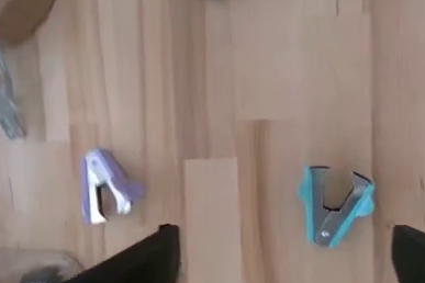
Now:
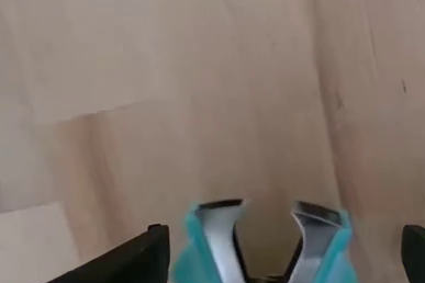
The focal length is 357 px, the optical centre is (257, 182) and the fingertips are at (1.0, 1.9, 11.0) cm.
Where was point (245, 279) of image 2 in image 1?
[323, 204]
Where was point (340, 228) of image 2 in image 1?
[371, 183]
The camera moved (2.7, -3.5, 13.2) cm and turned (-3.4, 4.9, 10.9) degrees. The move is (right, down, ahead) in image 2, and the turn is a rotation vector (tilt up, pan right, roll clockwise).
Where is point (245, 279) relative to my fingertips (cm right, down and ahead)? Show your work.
Same point in image 1: (323, 204)
Lens distortion: small
With the camera's turn undone = (323, 204) rotated by (3.4, -4.9, -10.9) degrees = (293, 173)
Disparity in y = 173 - 279 = -106 px
Pixels from centre = 173 - 182 = -9 px
Depth = (focal length * move down - pixels from centre * move ahead) / disparity = (357 * (-3.5) - (-9) * 13.2) / (-106) = (-1249.5 - (-118.8)) / (-106) = -1130.7 / (-106) = 10.7 cm
Right of the camera = (x - centre x) * depth / focal length = (245 - 257) * 10.7 / 357 = -0.4 cm
Down from the camera = (y - centre y) * depth / focal length = (279 - 182) * 10.7 / 357 = 2.9 cm
From the fingertips = (right, down, depth) - fingertips = (-0.4, 2.9, 10.7) - (1.0, 1.9, 11.0) = (-1.4, 1.0, -0.3) cm
Between the fingers? yes
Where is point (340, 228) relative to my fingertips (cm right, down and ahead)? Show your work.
Same point in image 1: (371, 183)
Lens distortion: small
With the camera's turn undone = (371, 183) rotated by (3.4, -4.9, -10.9) degrees = (335, 144)
Disparity in y = 144 - 228 = -84 px
Pixels from centre = 144 - 182 = -38 px
Depth = (focal length * move down - pixels from centre * move ahead) / disparity = (357 * (-3.5) - (-38) * 13.2) / (-84) = (-1249.5 - (-501.6)) / (-84) = -747.9 / (-84) = 8.9 cm
Right of the camera = (x - centre x) * depth / focal length = (340 - 257) * 8.9 / 357 = 2.1 cm
Down from the camera = (y - centre y) * depth / focal length = (228 - 182) * 8.9 / 357 = 1.1 cm
From the fingertips = (right, down, depth) - fingertips = (2.1, 1.1, 8.9) - (1.0, 1.9, 11.0) = (1.1, -0.8, -2.1) cm
Between the fingers? maybe
